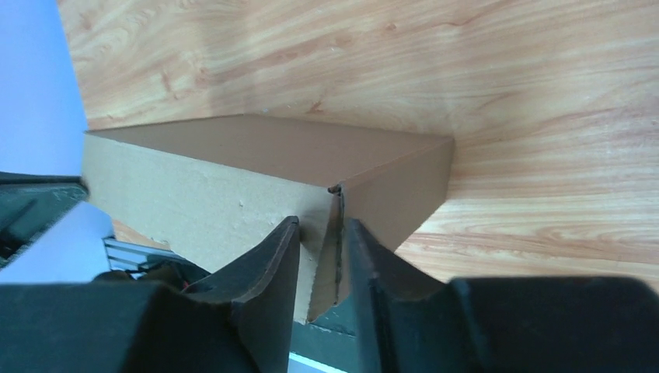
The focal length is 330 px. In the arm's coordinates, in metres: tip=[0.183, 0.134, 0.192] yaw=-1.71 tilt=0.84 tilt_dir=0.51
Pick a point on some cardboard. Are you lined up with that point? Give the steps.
Cardboard: pixel (202, 180)
Where the gripper would land if it went straight down: (438, 162)
Gap right in the picture ≈ -0.073 m
Gap up in the picture ≈ 0.013 m, after correcting for the viewing angle (in raw pixels, the point is below the landing spot)
Picture right, in the arm's axes = (cos(yaw), sin(yaw)) = (cos(-1.71), sin(-1.71)) = (-0.139, -0.990)
Picture up, in the arm's axes = (-sin(yaw), cos(yaw)) = (0.990, -0.139)
Move = gap right * picture right + gap up * picture up = -0.073 * (-0.139, -0.990) + 0.013 * (0.990, -0.139) = (0.023, 0.070) m
Goal = tip + move = (0.183, 0.134) + (0.023, 0.070) = (0.206, 0.204) m
Length of the move = sqrt(0.023^2 + 0.070^2) = 0.074 m
Lined up (within 0.02 m)? 0.074 >= 0.02, so no
